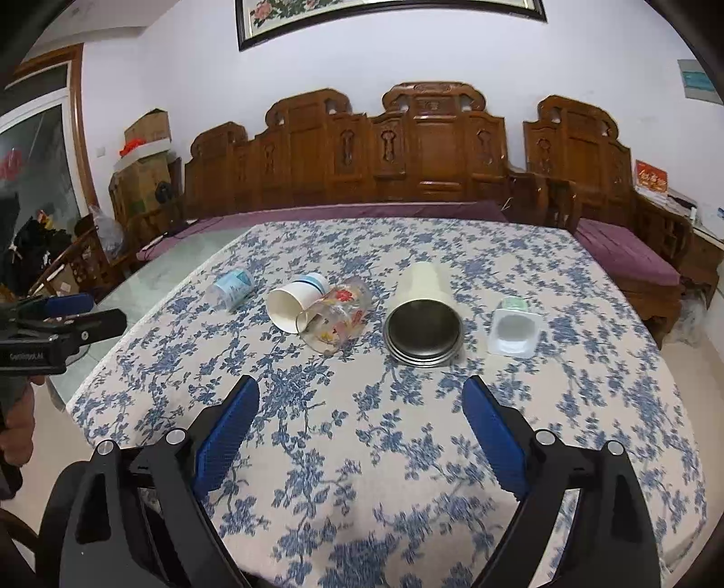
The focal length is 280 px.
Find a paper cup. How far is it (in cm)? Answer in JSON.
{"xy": [297, 301], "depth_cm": 36.6}
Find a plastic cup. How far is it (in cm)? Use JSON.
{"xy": [516, 326], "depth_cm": 29.2}
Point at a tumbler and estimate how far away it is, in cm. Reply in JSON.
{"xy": [426, 312], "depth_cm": 31.6}
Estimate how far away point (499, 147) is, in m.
1.075
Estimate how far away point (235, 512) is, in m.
0.183
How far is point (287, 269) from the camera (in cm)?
56.4
